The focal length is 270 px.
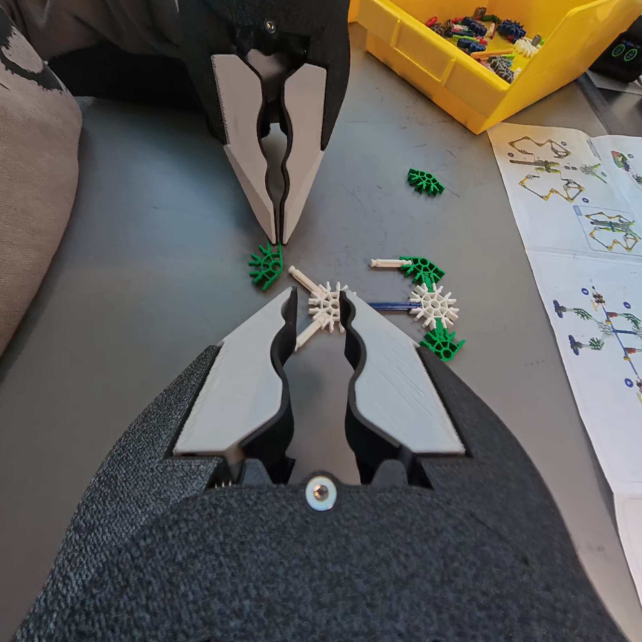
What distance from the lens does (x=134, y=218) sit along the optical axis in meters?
0.202

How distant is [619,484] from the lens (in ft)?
0.565

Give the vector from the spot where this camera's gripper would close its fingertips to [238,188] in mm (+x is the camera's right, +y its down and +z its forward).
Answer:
(-70, -97, 74)

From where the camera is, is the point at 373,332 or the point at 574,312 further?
the point at 574,312

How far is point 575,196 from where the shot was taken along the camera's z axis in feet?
0.919

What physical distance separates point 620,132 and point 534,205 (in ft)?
0.743

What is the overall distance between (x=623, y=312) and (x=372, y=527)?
0.311 meters

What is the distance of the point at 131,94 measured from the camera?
24.3 centimetres

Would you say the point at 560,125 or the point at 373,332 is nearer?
the point at 373,332

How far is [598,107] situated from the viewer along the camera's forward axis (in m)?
0.363

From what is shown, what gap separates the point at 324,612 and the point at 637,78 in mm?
729

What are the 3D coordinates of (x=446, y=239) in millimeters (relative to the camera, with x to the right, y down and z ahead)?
(110, -72, 236)

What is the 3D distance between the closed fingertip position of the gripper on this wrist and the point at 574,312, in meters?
0.221

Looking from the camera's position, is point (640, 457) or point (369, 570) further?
point (640, 457)

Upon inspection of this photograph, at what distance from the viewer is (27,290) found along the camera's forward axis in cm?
16.2

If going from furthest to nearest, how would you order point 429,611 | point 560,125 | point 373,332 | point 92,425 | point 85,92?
point 560,125 > point 85,92 > point 92,425 > point 373,332 > point 429,611

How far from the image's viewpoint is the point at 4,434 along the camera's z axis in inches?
5.53

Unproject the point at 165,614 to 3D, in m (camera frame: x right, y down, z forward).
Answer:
(-0.022, 0.042, 0.038)

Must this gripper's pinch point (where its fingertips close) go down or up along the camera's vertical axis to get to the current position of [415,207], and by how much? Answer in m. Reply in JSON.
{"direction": "up", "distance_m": 0.090}

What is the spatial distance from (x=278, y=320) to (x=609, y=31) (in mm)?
507

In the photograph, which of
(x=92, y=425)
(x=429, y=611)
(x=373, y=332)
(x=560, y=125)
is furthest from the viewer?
(x=560, y=125)

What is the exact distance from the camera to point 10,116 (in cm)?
16.1

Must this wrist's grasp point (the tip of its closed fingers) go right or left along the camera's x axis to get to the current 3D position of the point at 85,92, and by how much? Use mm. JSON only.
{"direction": "left", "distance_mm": 210}

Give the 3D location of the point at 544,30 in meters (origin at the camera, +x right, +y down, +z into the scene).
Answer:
(0.320, -0.416, 0.386)

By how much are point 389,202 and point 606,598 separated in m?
0.292

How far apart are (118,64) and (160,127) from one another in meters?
0.058

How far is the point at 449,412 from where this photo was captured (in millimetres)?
72
